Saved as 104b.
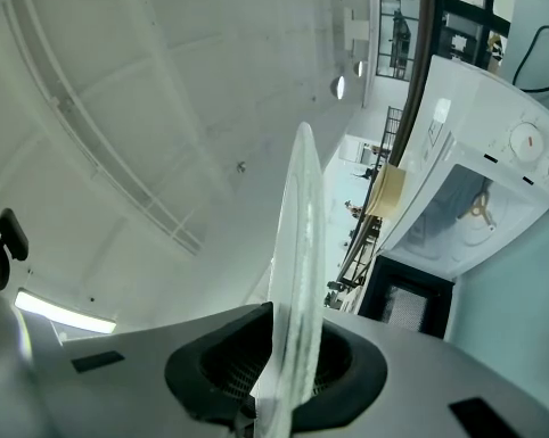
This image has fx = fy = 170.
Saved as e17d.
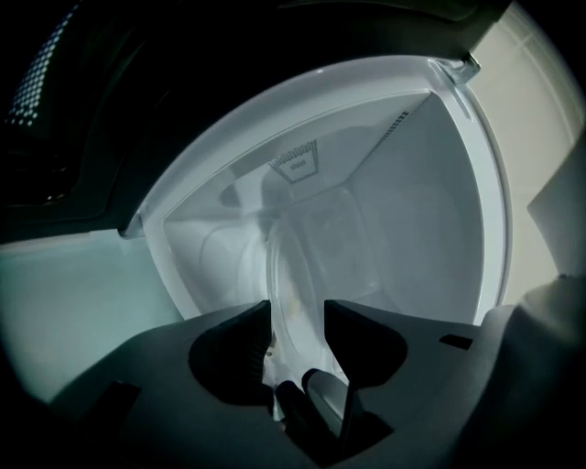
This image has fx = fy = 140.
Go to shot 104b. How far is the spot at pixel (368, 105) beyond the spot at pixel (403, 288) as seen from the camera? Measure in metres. Just about 4.20 m.
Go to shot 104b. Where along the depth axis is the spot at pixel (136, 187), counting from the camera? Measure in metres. Roughly 1.82 m.
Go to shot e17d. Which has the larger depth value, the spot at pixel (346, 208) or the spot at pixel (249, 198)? Looks like the spot at pixel (346, 208).
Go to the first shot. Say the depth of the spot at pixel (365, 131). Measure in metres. About 4.52 m.
